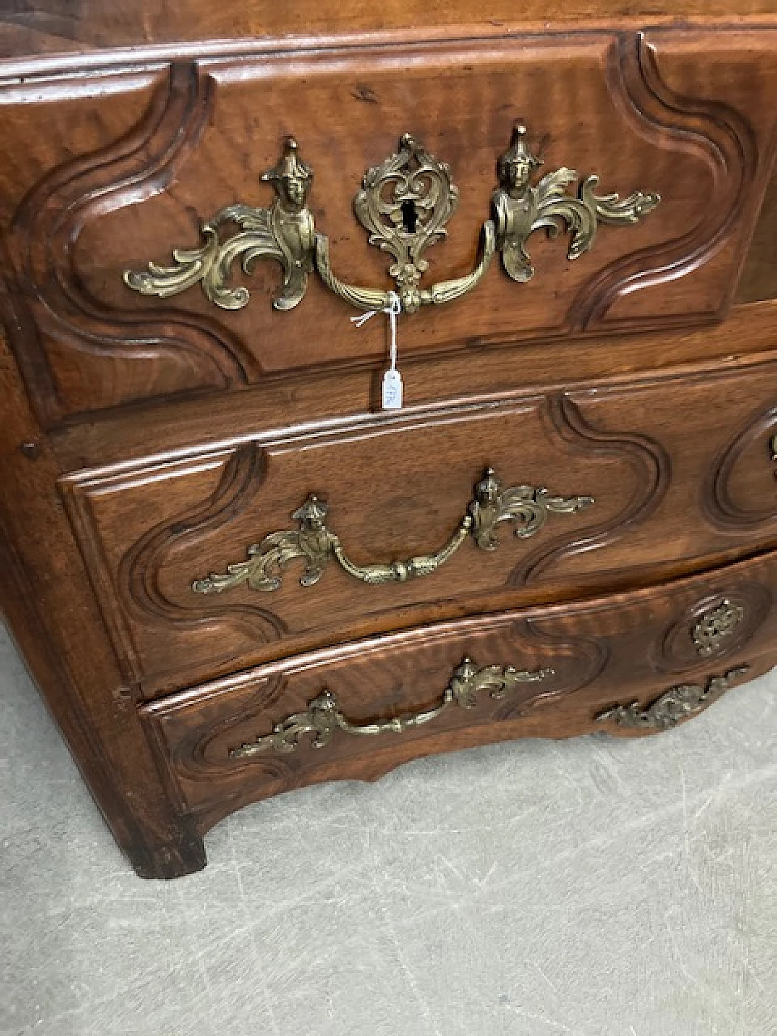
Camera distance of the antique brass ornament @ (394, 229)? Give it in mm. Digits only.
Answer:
749
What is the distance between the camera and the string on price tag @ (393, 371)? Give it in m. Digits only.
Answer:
0.805
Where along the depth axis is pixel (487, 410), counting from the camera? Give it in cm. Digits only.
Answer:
87.0
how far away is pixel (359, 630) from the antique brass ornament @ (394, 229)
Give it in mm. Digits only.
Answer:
355
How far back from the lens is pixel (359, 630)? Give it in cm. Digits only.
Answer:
101.1
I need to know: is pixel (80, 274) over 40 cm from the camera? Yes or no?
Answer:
yes
